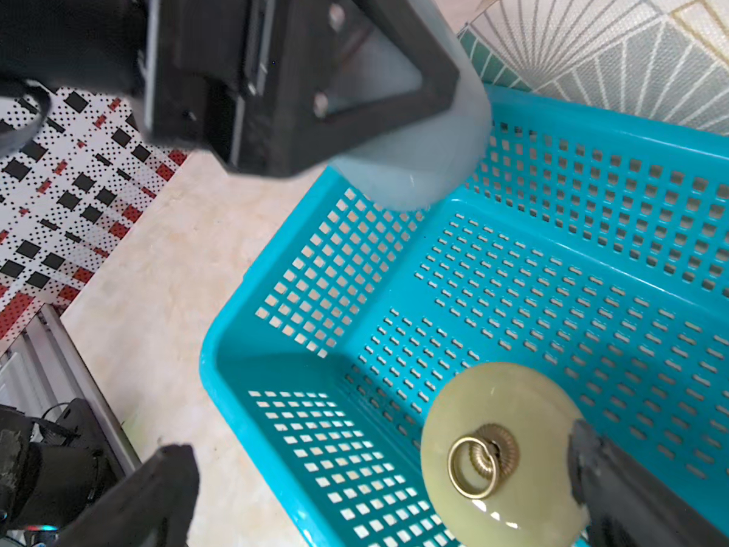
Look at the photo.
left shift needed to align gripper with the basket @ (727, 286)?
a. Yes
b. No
b

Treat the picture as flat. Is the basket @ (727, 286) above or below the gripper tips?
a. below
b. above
b

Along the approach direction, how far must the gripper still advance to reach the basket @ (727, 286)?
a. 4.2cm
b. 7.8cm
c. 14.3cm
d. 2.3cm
c

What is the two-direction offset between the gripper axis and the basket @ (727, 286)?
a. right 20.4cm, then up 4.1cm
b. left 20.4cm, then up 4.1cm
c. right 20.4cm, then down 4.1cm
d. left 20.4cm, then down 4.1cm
c

